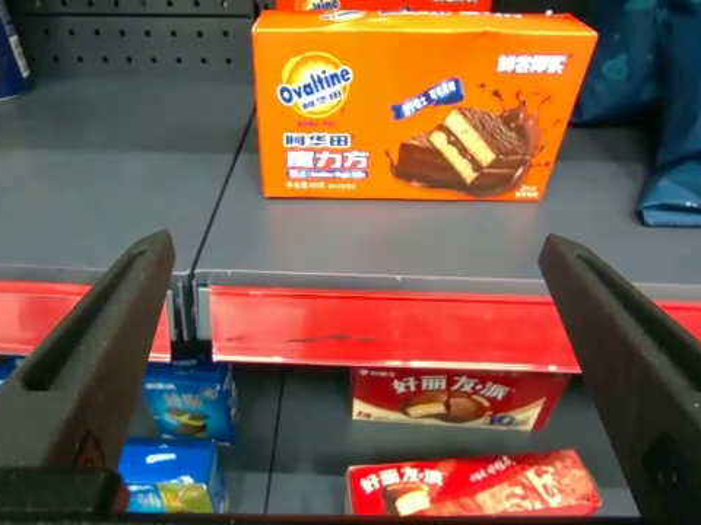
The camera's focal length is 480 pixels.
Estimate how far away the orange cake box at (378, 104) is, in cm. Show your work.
Actual size ≈ 17.8 cm
Opposite edges: (258, 103), (572, 107)
Size in pixels = sqrt((572 - 258)^2 + (107 - 103)^2) = 314 px
Distance = focal length * actual size / size in pixels = 480 * 17.8 / 314 = 27.2 cm
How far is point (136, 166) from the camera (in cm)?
33.5
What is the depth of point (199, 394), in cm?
53.0
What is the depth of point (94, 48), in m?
0.447
